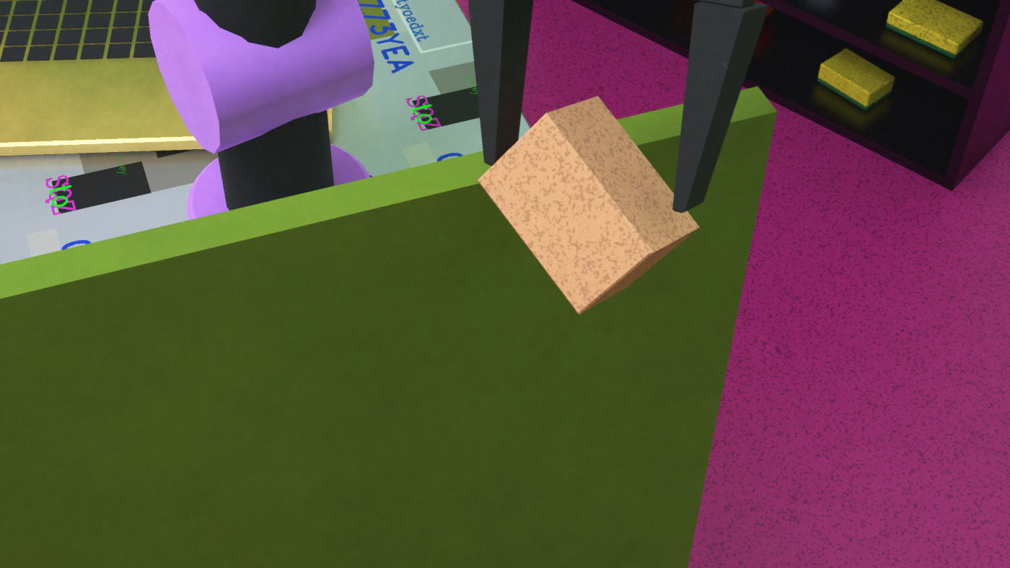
camera-nearest of the box at 586,202 and the point at 791,457 ... the box at 586,202
depth reading for the point at 517,208 ... 22.0 inches
distance camera to the point at 630,128 ... 26.6 inches
the point at 228,73 range from camera ... 31.1 inches
